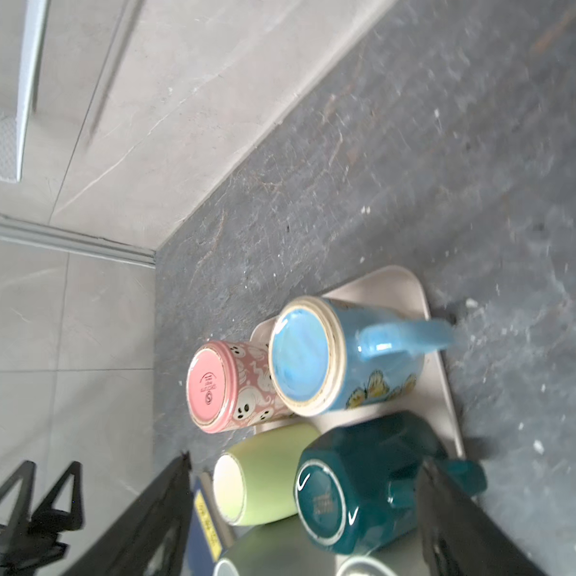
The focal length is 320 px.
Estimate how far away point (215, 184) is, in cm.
65.8
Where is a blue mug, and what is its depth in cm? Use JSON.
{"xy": [339, 359], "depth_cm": 22.1}
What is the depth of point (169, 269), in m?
0.760
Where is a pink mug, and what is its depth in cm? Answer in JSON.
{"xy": [223, 390], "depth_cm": 30.9}
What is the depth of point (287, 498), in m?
0.309
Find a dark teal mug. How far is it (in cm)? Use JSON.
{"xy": [363, 487], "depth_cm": 20.3}
